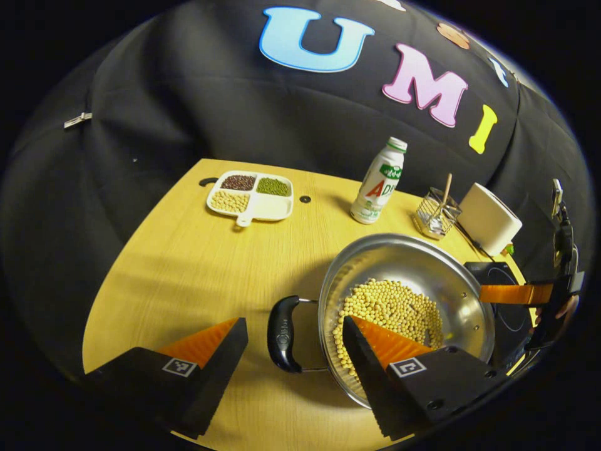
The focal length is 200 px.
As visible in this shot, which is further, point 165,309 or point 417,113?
point 417,113

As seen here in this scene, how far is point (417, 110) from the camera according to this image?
0.483m

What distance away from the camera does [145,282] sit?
7.65 inches

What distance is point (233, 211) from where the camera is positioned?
325 millimetres

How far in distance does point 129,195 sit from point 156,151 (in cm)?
20.9

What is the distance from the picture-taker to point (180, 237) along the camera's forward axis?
27.0cm

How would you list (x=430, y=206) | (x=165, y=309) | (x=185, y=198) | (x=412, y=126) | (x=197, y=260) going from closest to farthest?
(x=165, y=309) < (x=197, y=260) < (x=185, y=198) < (x=430, y=206) < (x=412, y=126)

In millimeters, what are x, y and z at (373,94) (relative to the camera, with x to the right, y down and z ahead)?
(224, -453, 455)

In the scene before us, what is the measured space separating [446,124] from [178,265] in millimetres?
911

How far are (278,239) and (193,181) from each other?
259 millimetres

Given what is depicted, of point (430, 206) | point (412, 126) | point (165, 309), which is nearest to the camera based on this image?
point (165, 309)

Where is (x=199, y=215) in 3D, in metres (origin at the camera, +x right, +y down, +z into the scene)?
(-0.176, -0.020, 0.318)

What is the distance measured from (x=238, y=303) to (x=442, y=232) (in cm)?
47.4

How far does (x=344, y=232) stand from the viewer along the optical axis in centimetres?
36.8

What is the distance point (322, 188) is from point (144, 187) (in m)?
0.573

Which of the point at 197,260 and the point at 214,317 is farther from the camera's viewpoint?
the point at 197,260

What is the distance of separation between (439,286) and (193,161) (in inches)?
26.96

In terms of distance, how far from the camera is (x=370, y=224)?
411 mm

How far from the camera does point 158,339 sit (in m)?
0.145

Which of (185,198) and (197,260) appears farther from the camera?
(185,198)

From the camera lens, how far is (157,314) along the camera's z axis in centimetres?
16.9

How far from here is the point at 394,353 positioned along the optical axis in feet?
0.266

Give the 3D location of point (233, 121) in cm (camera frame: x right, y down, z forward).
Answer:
(-18.2, -32.5, 46.1)
